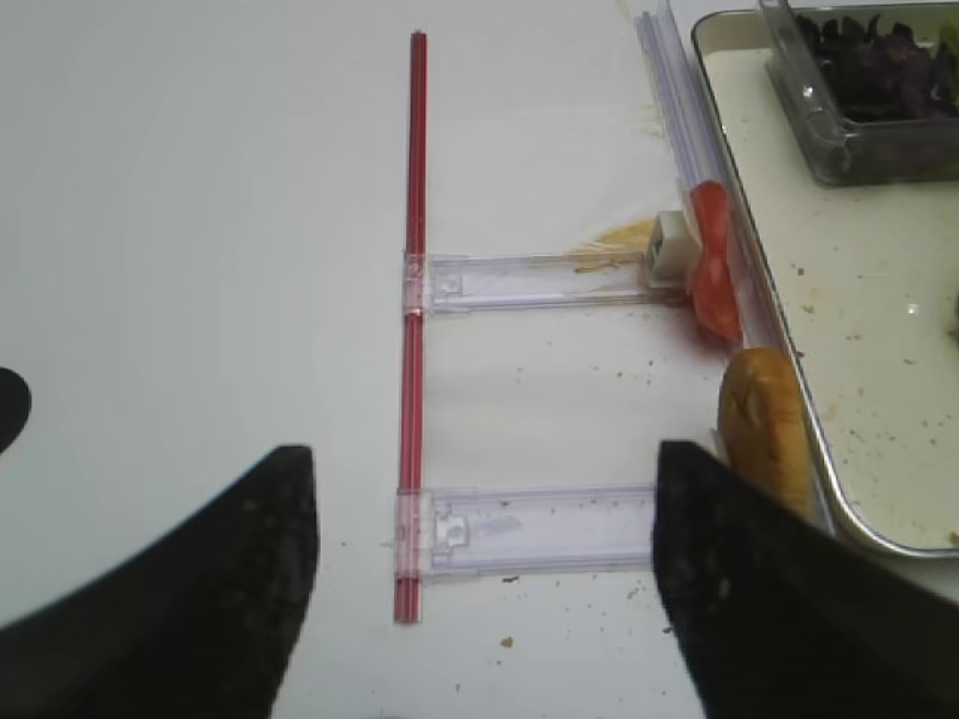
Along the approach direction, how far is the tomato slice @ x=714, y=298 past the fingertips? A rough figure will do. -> 23 cm
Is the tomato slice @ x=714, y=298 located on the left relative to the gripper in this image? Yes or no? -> No
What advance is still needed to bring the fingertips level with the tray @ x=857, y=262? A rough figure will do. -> 28 cm
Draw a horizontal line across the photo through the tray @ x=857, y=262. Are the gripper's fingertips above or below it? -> Below
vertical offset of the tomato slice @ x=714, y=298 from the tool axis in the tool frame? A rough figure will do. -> 5 cm down
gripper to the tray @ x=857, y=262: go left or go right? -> Right
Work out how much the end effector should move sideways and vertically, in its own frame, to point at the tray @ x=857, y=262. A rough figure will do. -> 20 cm right, then 4 cm down
